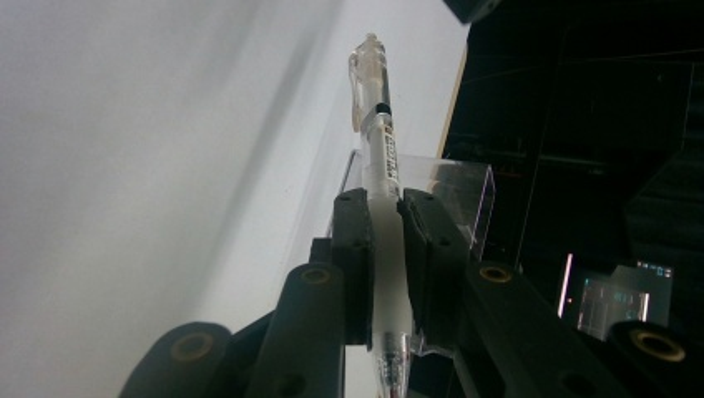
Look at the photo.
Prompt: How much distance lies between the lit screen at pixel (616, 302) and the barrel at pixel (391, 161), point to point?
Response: Straight line: 2258mm.

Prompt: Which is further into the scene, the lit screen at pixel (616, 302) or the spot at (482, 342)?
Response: The more distant is the lit screen at pixel (616, 302).

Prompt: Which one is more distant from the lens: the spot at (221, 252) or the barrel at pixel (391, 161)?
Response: The farther one is the spot at (221, 252).

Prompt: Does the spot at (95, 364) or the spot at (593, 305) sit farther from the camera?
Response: The spot at (593, 305) is the more distant one.

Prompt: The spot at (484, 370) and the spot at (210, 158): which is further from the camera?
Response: The spot at (210, 158) lies farther out.

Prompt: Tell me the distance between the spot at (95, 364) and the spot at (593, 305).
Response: It comes to 2215mm.

